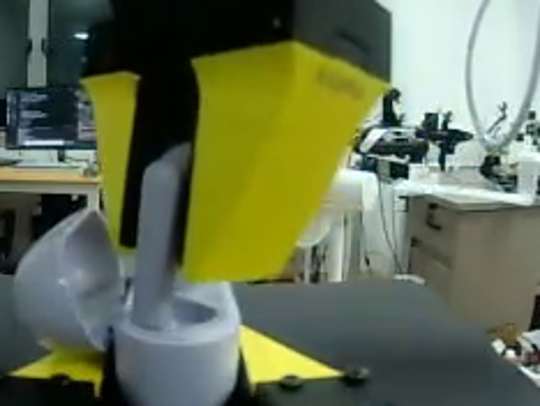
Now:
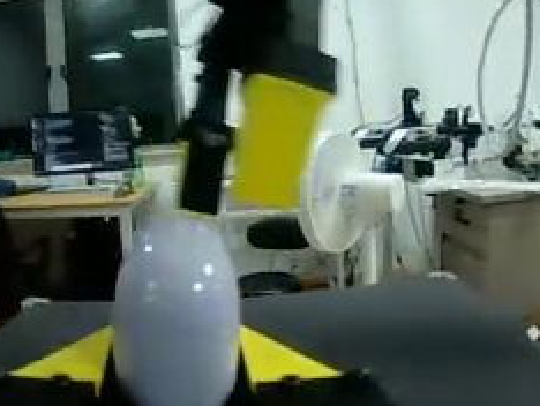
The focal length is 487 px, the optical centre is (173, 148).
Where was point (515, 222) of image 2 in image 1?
[488, 232]
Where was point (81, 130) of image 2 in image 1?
[57, 106]
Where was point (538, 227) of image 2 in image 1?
[511, 239]
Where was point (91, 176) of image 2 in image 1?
[62, 153]
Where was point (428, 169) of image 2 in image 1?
[403, 171]
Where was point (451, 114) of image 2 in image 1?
[430, 118]
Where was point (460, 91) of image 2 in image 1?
[443, 95]
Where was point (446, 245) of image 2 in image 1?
[415, 250]
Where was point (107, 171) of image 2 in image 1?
[78, 149]
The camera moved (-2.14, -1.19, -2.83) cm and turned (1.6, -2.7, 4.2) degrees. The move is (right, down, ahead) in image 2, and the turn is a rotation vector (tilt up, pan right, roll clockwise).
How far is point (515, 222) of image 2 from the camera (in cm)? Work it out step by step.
In image 1: (488, 232)
Lens distortion: too large to triangulate
Estimated depth ≈ 125.3 cm
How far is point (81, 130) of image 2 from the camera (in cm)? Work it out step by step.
In image 1: (57, 106)
Lens distortion: small
With the camera's turn undone = (57, 106) rotated by (-1.6, 2.7, -4.2) degrees = (79, 128)
Disparity in x = 79 − 81 = -2 px, too small to triangulate
Estimated depth ≈ 264.4 cm
